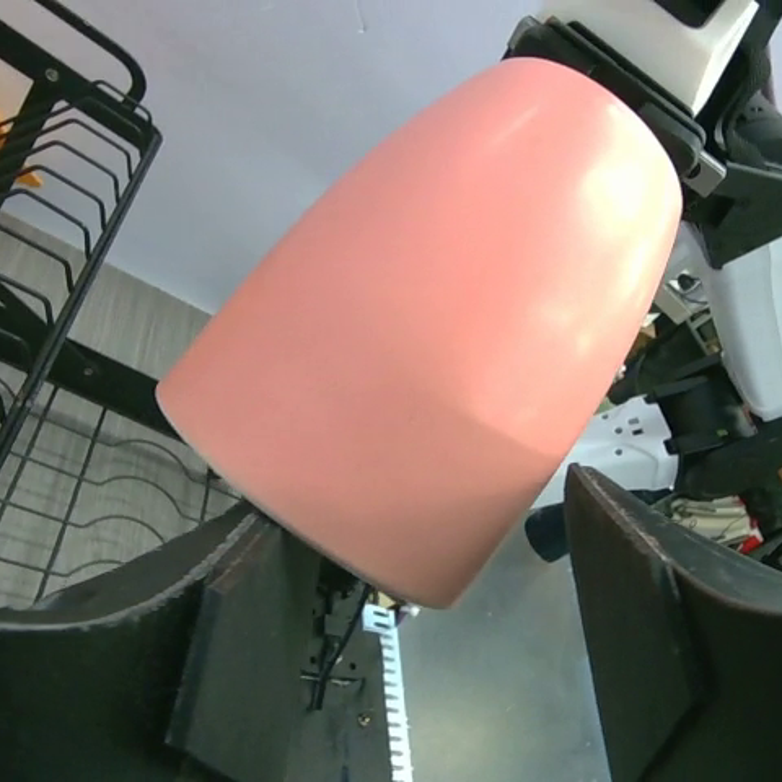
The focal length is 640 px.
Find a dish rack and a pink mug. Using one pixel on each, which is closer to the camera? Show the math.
Dish rack: pixel (62, 471), depth ≈ 43.5 cm
Pink mug: pixel (408, 367), depth ≈ 11.4 cm
Comparison: 11.4 < 43.5
Answer: pink mug
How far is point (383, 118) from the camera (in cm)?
58.0
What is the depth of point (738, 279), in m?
0.354
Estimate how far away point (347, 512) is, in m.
0.110
